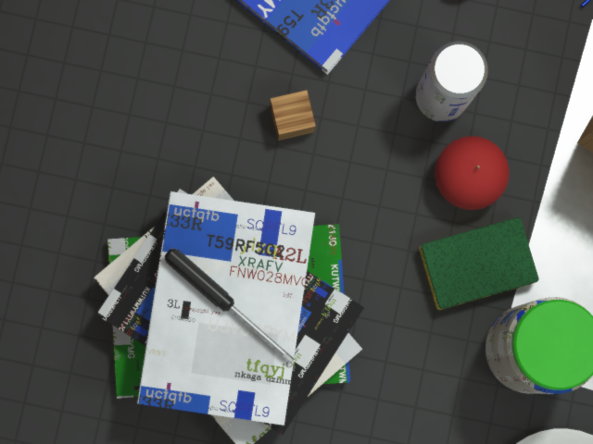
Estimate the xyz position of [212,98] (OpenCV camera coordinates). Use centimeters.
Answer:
(-8.3, -12.2, 154.8)

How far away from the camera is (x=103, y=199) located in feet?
5.033

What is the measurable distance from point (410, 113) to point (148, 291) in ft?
1.038

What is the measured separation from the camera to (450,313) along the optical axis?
1532mm

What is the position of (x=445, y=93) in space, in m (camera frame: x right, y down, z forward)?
(0.135, -0.117, 1.423)

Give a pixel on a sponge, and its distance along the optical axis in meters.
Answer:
(478, 263), 1.513 meters

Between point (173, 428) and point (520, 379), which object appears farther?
point (173, 428)

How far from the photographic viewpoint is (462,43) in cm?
142.6

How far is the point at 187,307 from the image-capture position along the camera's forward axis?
1.444 m

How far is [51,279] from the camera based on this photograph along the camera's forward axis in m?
1.524

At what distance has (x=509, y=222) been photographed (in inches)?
59.78

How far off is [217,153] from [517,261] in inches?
12.29

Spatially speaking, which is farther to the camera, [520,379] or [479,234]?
[479,234]

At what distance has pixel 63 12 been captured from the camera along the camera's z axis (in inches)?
61.13

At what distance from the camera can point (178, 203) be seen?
145.4cm

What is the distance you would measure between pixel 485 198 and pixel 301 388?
0.252 metres

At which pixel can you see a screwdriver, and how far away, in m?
[215,293], 1.430 m

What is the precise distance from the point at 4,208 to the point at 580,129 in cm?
57.4
